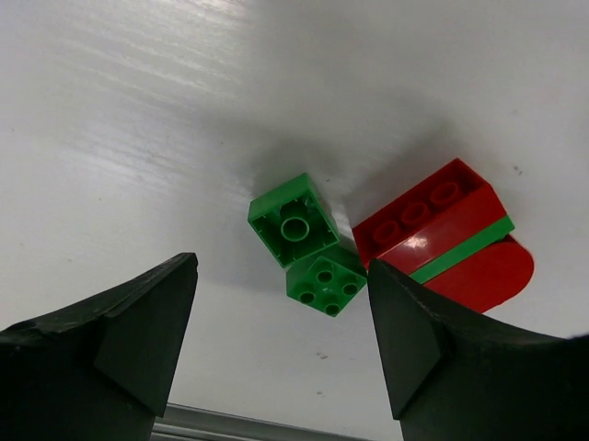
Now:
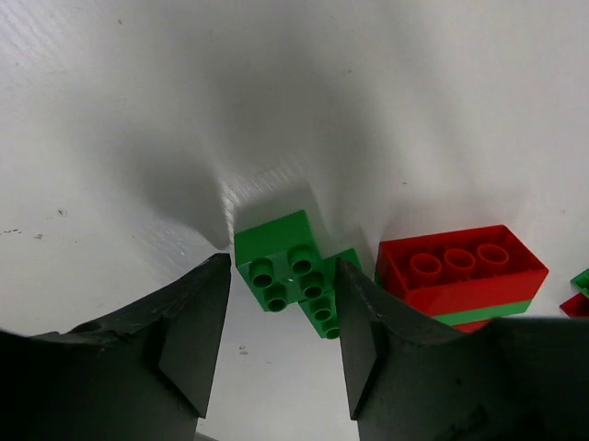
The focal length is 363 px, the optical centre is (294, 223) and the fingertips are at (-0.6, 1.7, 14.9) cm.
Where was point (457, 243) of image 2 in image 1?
[413, 199]
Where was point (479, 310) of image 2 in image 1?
[444, 256]
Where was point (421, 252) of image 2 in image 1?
[383, 222]
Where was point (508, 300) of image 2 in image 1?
[472, 233]
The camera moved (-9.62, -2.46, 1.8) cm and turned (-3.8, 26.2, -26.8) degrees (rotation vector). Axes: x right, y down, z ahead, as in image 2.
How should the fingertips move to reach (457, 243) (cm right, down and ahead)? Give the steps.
Match in image 1: (413, 199)
Lens distortion: small
Corrected for the turn = (413, 199) rotated by (3.8, -26.2, 26.8) degrees = (252, 193)
Disparity in x = 252 − 457 = -205 px
Pixels from centre = 252 − 294 = -42 px
Depth = (focal length × move right − pixels from centre × move ahead) / disparity = (363 × (-9.62) − (-42) × 1.8) / (-205) = (-3492.06 − (-75.6)) / (-205) = -3416.46 / (-205) = 16.7 cm
Right of the camera = (x − centre x) × depth / focal length = (457 − 294) × 16.7 / 363 = 7.5 cm
Down from the camera = (y − centre y) × depth / focal length = (243 − 223) × 16.7 / 363 = 0.9 cm
Offset = (right, down, depth) − fingertips = (7.5, 0.9, 16.7) − (-0.6, 1.7, 14.9) = (8.1, -0.8, 1.8) cm
Between the fingers? no
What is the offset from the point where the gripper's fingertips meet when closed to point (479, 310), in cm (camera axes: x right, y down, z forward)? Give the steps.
Match in image 1: (444, 256)
Lens distortion: small
Corrected for the turn = (444, 256) rotated by (3.8, -26.2, 26.8) degrees = (252, 253)
Disparity in x = 252 − 479 = -227 px
Pixels from centre = 252 − 294 = -42 px
Depth = (focal length × move right − pixels from centre × move ahead) / disparity = (363 × (-9.62) − (-42) × 1.8) / (-227) = (-3492.06 − (-75.6)) / (-227) = -3416.46 / (-227) = 15.1 cm
Right of the camera = (x − centre x) × depth / focal length = (479 − 294) × 15.1 / 363 = 7.7 cm
Down from the camera = (y − centre y) × depth / focal length = (310 − 223) × 15.1 / 363 = 3.6 cm
Offset = (right, down, depth) − fingertips = (7.7, 3.6, 15.1) − (-0.6, 1.7, 14.9) = (8.3, 1.9, 0.2) cm
Between the fingers? no
